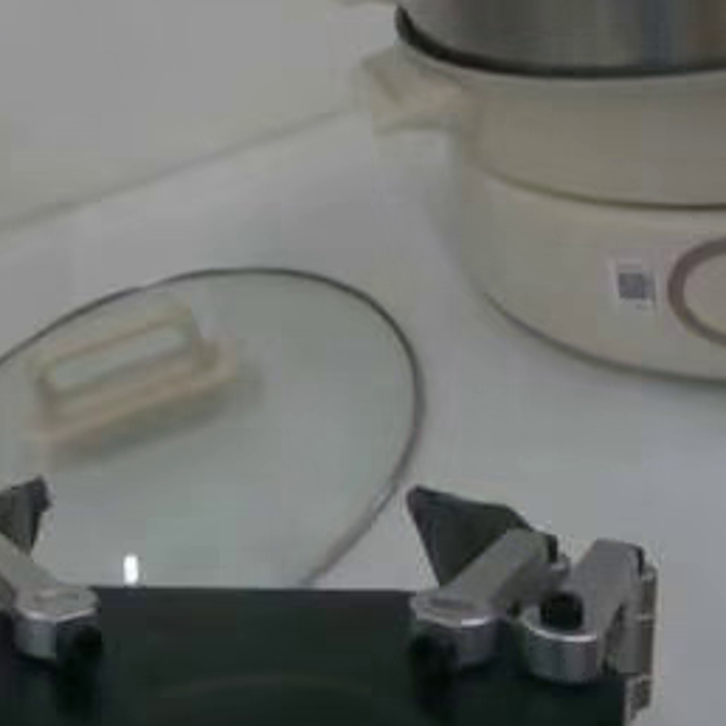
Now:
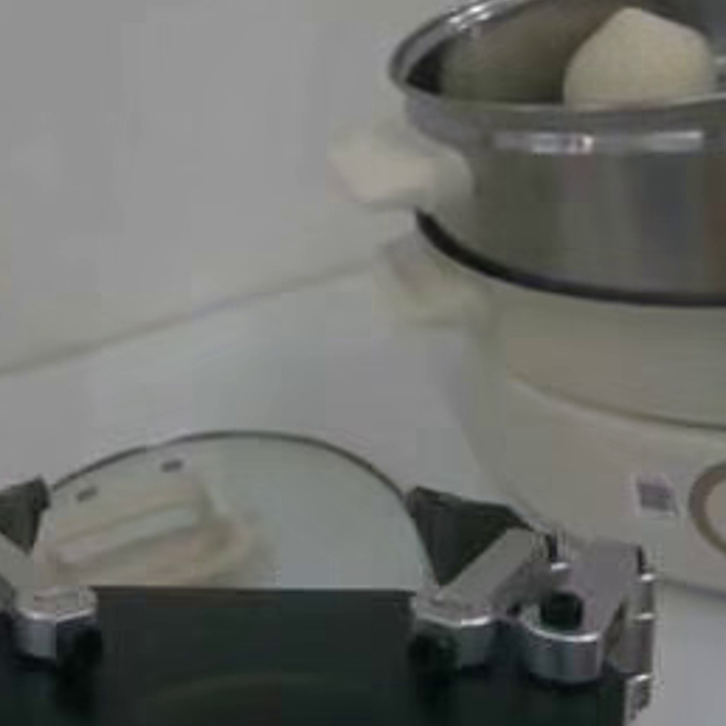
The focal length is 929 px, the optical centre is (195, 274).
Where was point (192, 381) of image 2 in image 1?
[179, 229]
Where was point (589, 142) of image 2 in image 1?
out of view
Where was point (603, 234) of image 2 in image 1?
[584, 7]
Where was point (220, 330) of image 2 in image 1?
[206, 181]
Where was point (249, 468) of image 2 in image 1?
[236, 302]
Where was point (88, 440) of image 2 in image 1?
[76, 289]
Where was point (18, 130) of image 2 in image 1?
out of view
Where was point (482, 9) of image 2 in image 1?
out of view
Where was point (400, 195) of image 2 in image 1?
out of view
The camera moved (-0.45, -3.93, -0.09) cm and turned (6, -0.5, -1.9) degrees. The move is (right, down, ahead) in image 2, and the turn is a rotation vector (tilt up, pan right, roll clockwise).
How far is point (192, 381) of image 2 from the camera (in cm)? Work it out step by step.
In image 1: (179, 229)
Lens distortion: small
Corrected for the turn = (179, 229) rotated by (-6, 0.5, 1.9) degrees = (187, 326)
Shift in y = 326 − 381 = -55 px
Pixels from centre = 326 − 274 = 52 px
Depth = (focal length × move down − pixels from centre × move ahead) / shift = (929 × (-3.93) − 52 × (-0.09)) / (-55) = (-3650.97 − (-4.68)) / (-55) = -3646.29 / (-55) = 66.3 cm
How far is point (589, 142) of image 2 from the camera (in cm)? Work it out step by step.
In image 1: out of view, so can't triangulate
Estimated depth ≈ 30.7 cm
